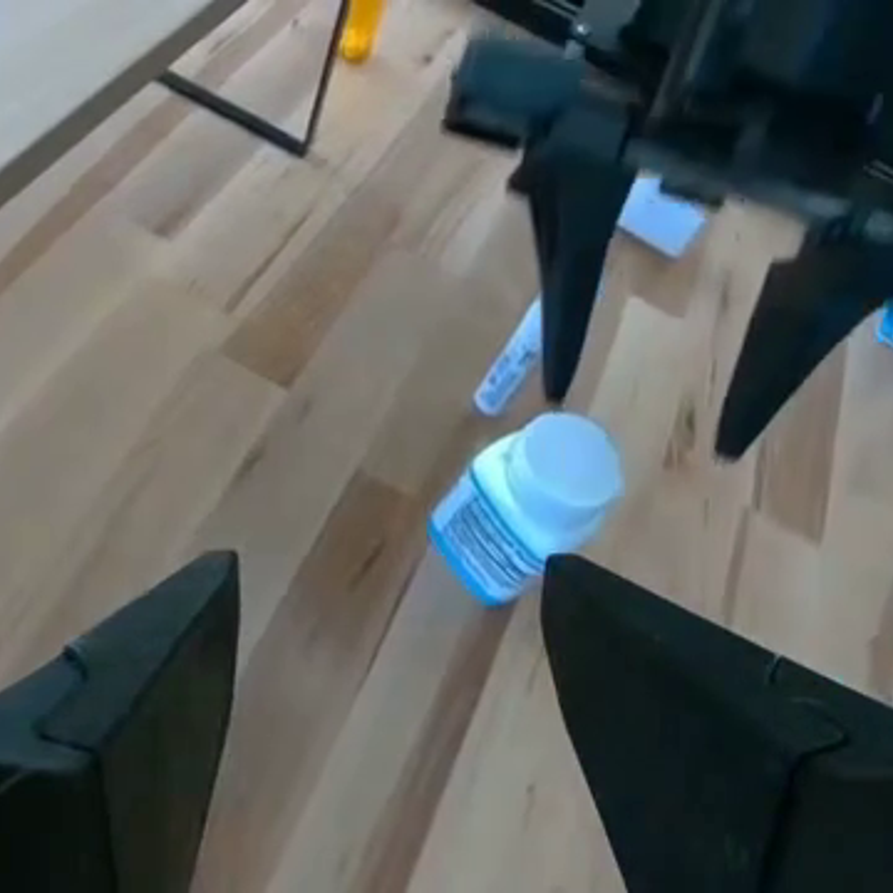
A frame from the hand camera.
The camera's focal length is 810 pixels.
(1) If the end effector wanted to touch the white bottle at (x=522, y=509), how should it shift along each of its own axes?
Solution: You'd move 0.058 m to the right, 0.063 m down and 0.171 m forward.
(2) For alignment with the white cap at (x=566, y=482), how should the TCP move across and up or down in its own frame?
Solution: The sideways and vertical offset from the gripper's axis to the white cap at (x=566, y=482) is 0.071 m to the right and 0.050 m down.
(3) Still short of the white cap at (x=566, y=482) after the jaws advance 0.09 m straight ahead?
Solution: Yep.
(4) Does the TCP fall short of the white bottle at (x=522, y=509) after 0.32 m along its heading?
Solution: Nope.
